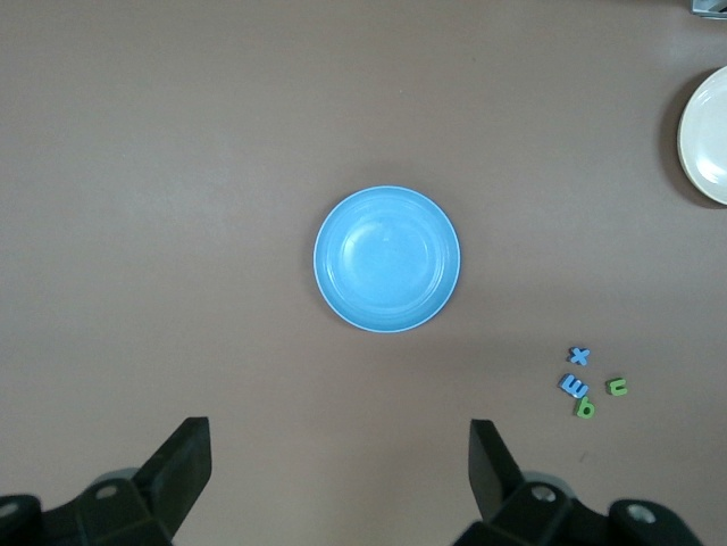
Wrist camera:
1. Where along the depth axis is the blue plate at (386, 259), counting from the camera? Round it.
0.62 m
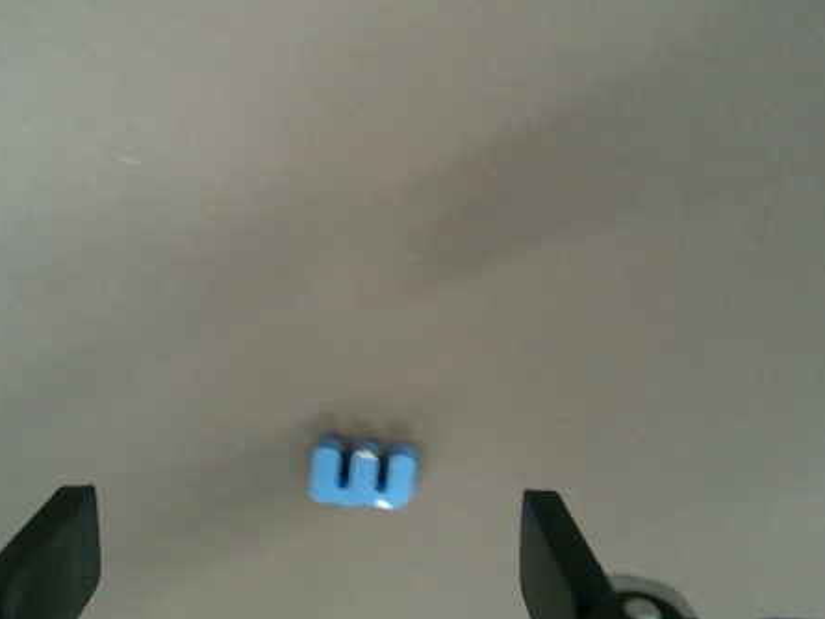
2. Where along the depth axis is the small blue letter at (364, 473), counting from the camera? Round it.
0.26 m
